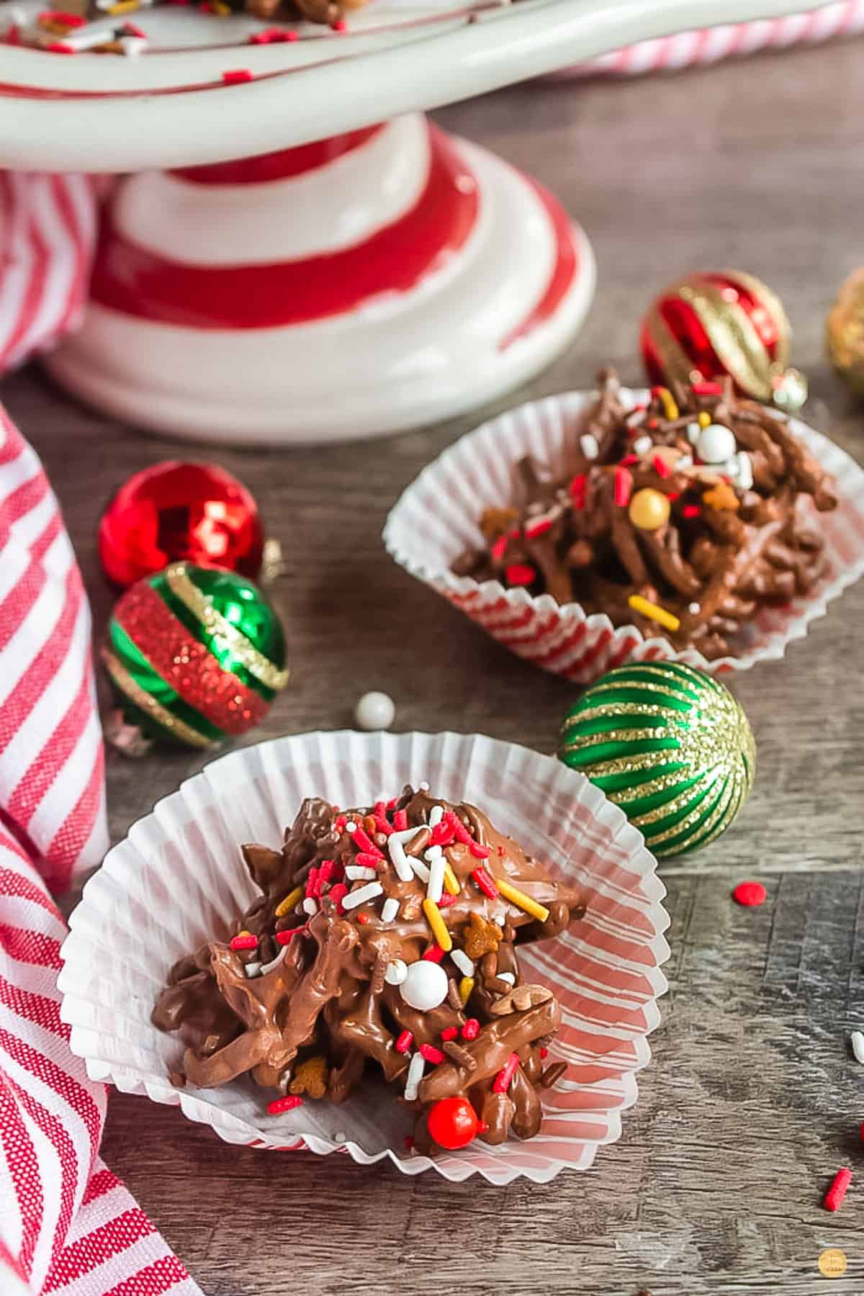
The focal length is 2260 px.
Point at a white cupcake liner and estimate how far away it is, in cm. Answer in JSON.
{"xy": [215, 887], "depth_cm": 34.2}
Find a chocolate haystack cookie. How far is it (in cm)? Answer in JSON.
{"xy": [382, 970], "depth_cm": 30.8}
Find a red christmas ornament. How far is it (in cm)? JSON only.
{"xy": [723, 337], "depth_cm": 42.0}
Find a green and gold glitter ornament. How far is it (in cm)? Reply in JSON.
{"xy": [192, 659], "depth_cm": 36.4}
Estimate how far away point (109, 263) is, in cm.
45.8
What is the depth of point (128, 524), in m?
0.395
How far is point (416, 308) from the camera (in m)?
0.445
